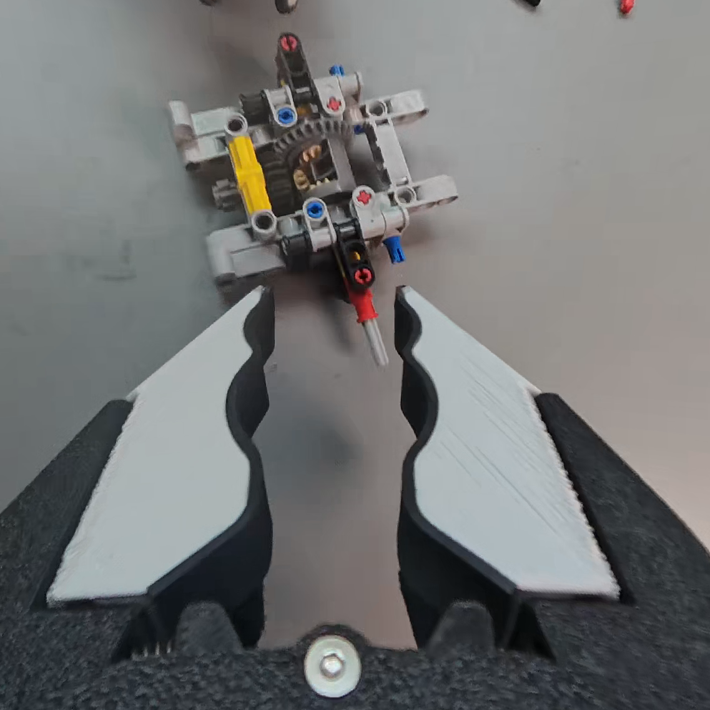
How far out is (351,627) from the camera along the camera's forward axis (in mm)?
159

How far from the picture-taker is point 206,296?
0.17 m

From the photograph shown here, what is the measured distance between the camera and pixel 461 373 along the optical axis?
0.10 metres

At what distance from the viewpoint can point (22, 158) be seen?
165mm

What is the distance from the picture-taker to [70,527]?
6.9 centimetres

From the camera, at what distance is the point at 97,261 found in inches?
6.45

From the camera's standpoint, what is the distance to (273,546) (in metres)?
0.16

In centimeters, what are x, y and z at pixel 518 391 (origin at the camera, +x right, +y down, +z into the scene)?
(3.1, 0.6, 9.7)

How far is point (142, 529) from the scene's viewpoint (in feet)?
0.23

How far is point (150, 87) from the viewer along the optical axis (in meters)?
0.18

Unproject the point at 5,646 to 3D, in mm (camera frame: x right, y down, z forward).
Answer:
(-40, 33, 56)

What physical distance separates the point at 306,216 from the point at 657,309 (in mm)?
139

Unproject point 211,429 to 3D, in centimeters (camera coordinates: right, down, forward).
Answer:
(-2.5, 1.2, 8.6)
